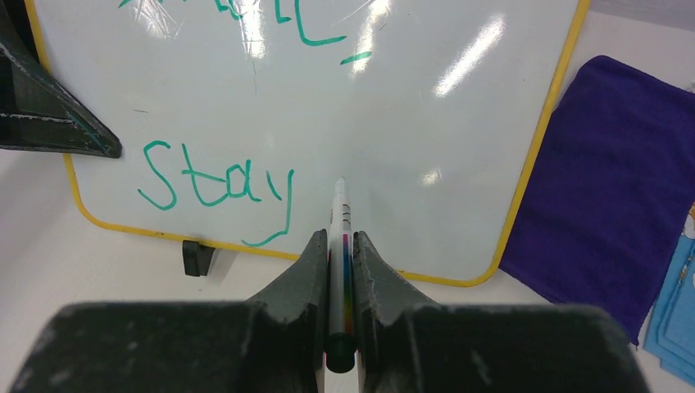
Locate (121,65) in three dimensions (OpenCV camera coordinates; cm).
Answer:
(-15.8, -9.4, 24.7)

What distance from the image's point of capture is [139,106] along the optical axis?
0.26 m

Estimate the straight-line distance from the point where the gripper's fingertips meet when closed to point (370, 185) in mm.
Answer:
117

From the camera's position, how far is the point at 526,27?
0.686 ft

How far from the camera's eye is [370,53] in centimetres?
22.6

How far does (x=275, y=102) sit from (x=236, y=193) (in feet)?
0.26

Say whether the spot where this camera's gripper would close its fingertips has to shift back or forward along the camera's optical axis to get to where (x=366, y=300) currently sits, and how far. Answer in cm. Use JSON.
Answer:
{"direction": "back", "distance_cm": 7.0}

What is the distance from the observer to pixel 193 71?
0.24 metres

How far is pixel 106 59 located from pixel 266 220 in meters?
0.16

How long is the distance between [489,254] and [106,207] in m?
0.32

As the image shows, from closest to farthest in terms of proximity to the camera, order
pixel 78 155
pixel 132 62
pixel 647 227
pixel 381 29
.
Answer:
pixel 381 29 → pixel 132 62 → pixel 78 155 → pixel 647 227

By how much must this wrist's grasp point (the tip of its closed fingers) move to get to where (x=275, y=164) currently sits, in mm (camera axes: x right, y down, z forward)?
(-50, -42, 114)

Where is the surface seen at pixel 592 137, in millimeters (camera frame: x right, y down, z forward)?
(251, -62, 356)

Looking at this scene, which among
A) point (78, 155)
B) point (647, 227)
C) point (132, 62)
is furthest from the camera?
point (647, 227)

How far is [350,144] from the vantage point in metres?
0.25

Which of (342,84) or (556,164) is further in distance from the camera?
(556,164)

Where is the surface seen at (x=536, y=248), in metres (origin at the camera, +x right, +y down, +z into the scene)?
(0.164, 0.043, 0.302)

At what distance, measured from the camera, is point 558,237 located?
1.006 ft

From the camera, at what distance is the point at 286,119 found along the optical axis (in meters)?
0.25

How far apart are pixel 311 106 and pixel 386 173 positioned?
0.07 m

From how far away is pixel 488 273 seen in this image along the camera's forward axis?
0.913ft

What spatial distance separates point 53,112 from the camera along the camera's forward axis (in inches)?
9.93

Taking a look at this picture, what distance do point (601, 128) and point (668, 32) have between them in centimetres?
22.3

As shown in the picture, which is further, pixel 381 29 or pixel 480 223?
pixel 480 223

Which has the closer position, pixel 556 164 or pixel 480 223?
pixel 480 223

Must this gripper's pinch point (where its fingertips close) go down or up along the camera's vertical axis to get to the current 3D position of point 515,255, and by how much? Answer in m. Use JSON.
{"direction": "down", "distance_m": 0.032}

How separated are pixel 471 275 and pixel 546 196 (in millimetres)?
114
